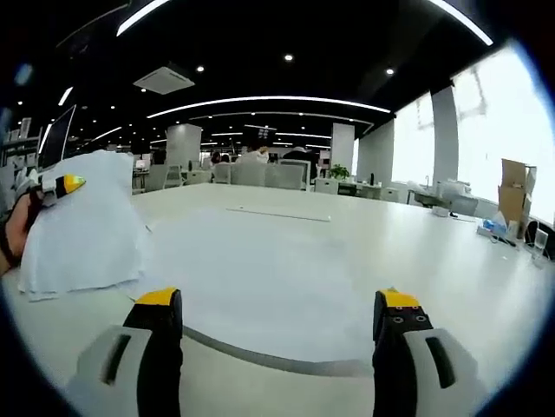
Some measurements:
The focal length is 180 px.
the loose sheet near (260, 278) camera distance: 19 cm
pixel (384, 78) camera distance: 225 cm
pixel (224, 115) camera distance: 499 cm
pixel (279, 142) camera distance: 558 cm
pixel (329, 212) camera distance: 55 cm
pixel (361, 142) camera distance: 630 cm
